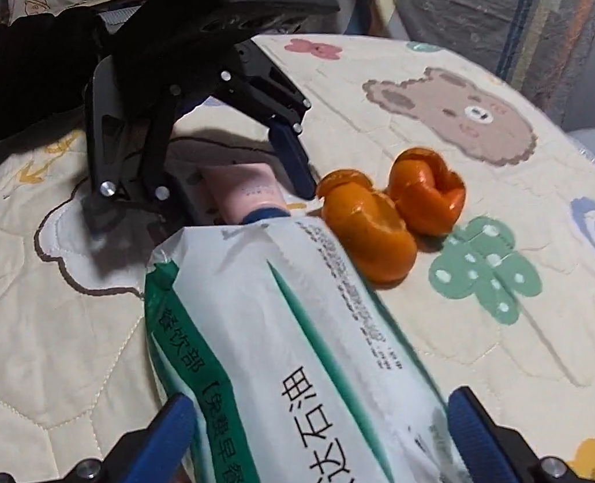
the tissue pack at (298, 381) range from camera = 0.09 meters
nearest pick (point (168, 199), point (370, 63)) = point (168, 199)
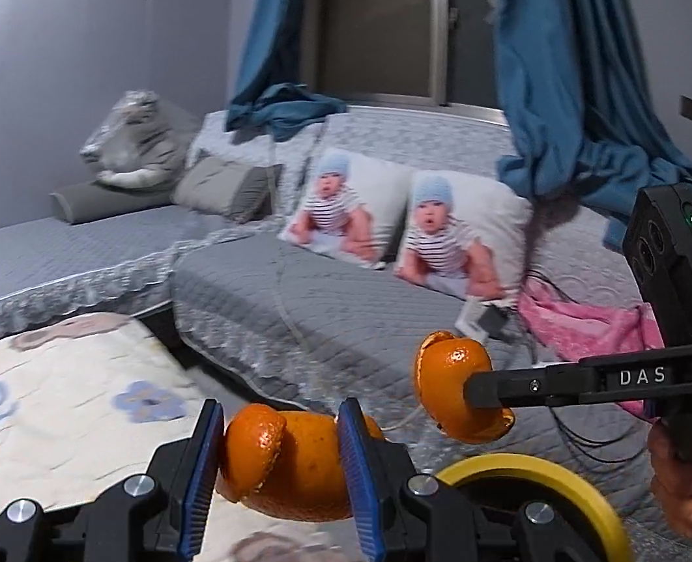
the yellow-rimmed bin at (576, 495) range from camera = 0.36 meters
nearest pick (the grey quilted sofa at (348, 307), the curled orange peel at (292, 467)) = the curled orange peel
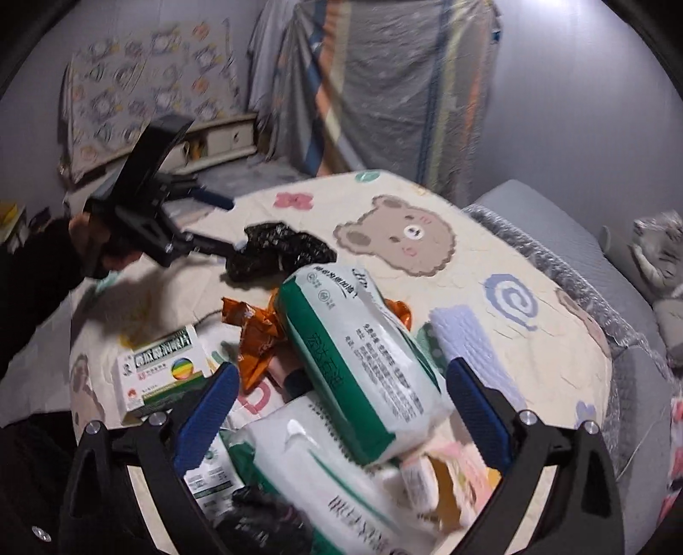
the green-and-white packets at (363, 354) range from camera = 0.18 meters
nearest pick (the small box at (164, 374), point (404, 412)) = point (404, 412)
